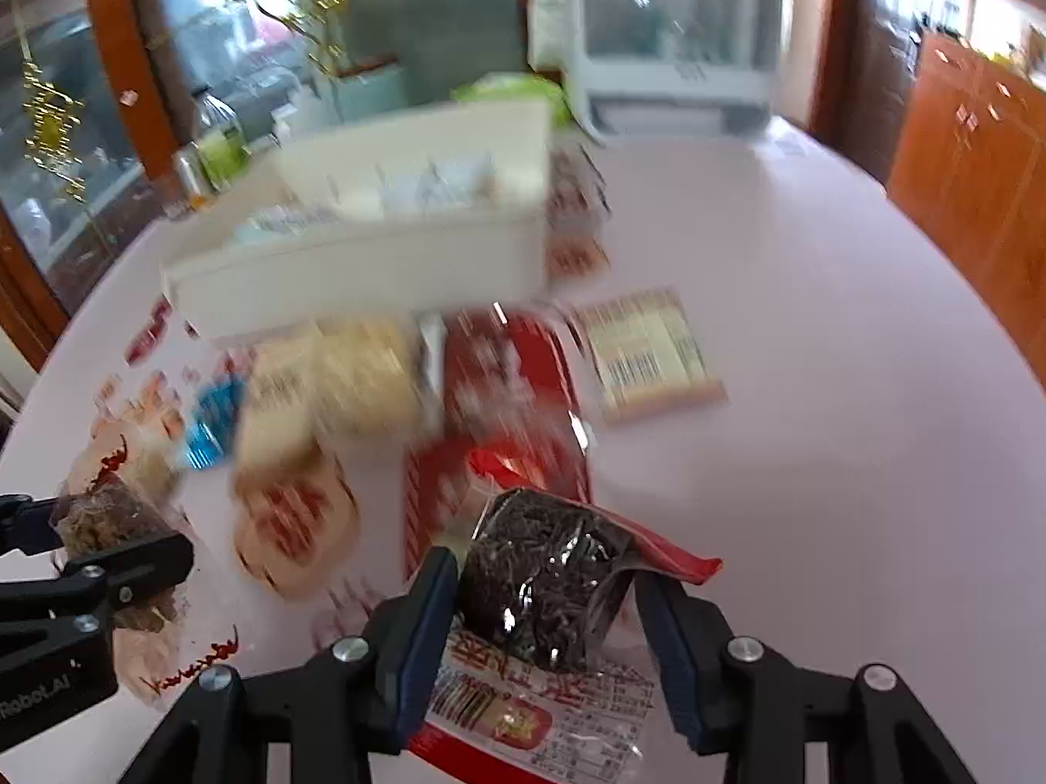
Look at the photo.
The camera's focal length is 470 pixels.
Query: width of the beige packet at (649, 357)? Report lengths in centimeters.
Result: Approximately 6.2 centimeters.
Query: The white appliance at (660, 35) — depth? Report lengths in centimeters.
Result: Approximately 37.9 centimeters.
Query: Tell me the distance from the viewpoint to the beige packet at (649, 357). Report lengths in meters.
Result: Approximately 0.264 meters.
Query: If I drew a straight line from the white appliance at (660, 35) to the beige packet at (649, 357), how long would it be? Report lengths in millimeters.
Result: Approximately 426 millimeters.
